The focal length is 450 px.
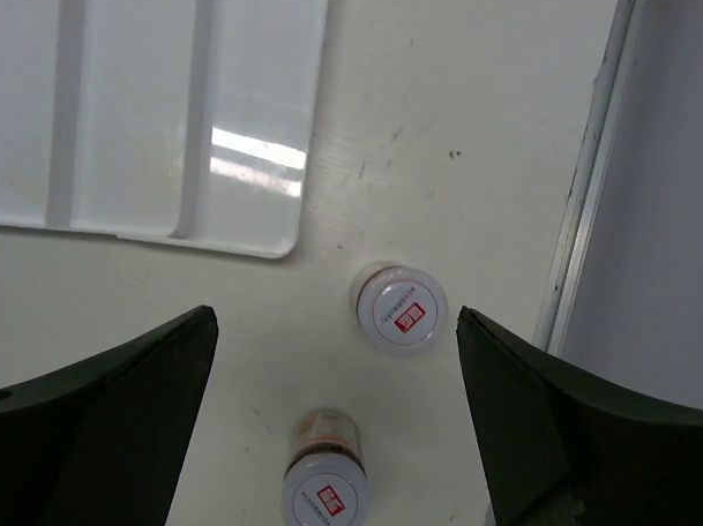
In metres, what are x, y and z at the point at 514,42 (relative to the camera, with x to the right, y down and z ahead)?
(0.144, -0.195, 0.395)

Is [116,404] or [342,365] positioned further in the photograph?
[342,365]

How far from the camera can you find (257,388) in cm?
39.4

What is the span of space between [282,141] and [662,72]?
35.4 cm

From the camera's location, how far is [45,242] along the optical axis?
1.238 feet

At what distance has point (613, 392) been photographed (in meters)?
0.080

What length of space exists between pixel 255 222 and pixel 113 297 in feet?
0.447

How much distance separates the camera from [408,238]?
39.7cm

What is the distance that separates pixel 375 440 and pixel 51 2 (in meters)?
0.456

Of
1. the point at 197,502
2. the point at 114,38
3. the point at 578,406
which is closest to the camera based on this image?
the point at 578,406

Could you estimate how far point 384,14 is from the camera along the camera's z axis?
38.7 cm

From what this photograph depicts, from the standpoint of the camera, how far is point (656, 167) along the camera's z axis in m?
0.389

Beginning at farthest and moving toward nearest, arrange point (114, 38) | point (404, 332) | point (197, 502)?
point (197, 502) > point (114, 38) > point (404, 332)

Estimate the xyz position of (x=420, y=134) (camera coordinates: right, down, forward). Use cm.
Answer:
(6.0, -11.2, 39.4)

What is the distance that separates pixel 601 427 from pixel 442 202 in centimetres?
34.7

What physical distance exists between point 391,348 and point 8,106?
36.3cm

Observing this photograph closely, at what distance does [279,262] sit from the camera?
0.391 meters

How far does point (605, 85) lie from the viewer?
0.411 meters

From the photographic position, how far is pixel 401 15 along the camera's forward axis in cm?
38.8

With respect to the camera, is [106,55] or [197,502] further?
[197,502]

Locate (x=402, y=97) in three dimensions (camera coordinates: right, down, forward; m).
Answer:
(0.044, -0.143, 0.391)

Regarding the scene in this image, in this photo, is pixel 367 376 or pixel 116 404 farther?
pixel 367 376

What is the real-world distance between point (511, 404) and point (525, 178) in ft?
1.126
